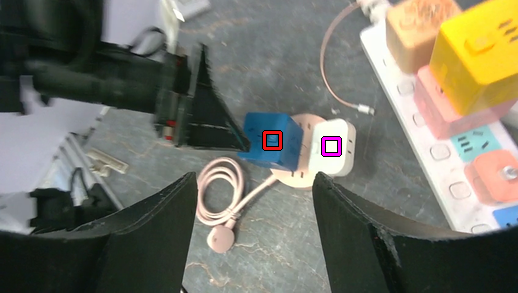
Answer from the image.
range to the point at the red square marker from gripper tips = 15.7 centimetres
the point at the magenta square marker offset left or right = right by 8.6 centimetres
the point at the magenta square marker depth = 30.1 centimetres
